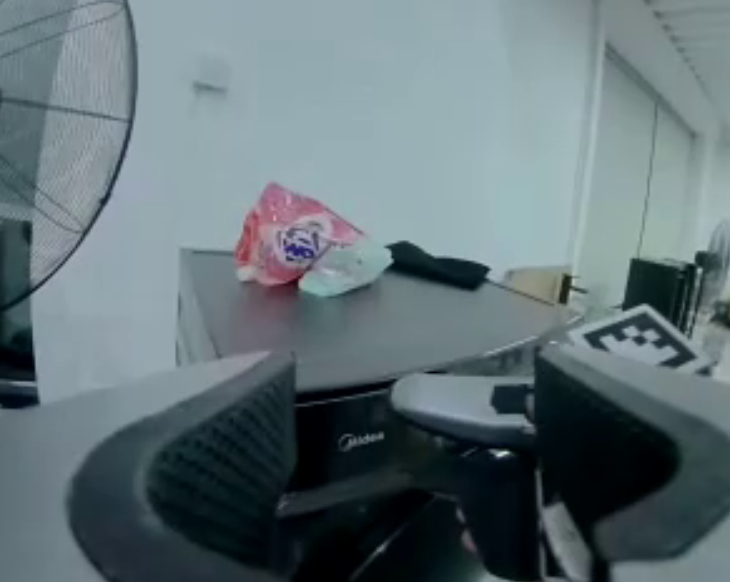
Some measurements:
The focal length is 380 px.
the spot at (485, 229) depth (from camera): 1.6 m
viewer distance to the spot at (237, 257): 0.6 m
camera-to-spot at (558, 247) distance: 2.0 m
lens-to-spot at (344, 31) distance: 1.0 m
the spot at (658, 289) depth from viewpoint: 2.3 m
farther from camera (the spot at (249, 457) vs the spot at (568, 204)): the spot at (568, 204)
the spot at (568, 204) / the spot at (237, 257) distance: 2.0 m
